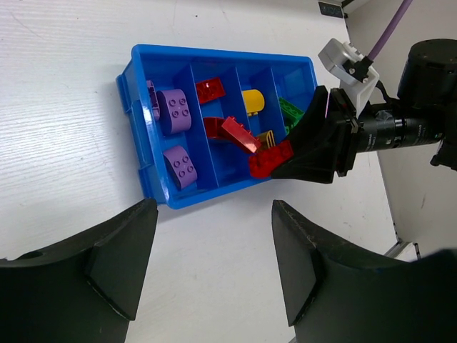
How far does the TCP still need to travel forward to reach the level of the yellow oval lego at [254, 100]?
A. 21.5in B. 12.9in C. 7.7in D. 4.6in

B.

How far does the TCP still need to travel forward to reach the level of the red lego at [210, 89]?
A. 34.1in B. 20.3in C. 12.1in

C.

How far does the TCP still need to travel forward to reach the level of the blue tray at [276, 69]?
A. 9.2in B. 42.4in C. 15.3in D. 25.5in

C.

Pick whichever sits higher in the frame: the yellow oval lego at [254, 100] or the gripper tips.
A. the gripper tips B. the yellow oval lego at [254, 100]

B.

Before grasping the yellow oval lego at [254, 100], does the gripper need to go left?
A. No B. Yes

A.

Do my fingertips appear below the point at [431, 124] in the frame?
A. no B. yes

B.

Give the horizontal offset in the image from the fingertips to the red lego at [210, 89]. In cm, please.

left by 1.7cm

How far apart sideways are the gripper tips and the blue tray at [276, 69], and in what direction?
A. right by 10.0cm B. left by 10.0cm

A.

